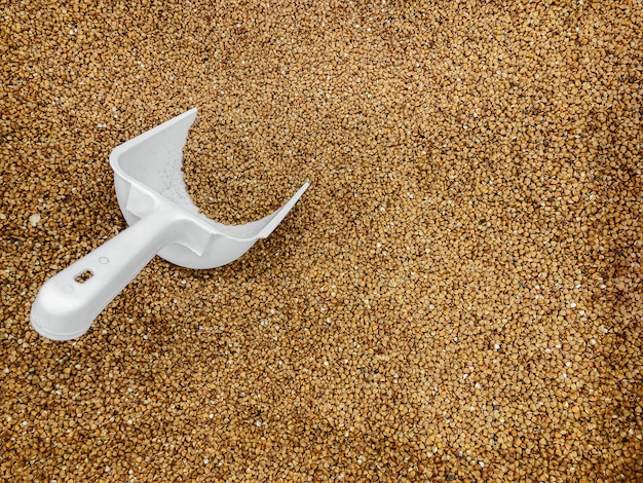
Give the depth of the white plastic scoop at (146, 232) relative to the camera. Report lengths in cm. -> 52cm
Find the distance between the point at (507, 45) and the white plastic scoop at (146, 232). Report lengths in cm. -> 37cm
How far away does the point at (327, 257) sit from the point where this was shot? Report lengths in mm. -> 651mm
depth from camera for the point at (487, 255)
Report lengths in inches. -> 26in
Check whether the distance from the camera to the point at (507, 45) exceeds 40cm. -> yep
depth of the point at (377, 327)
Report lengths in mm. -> 637mm
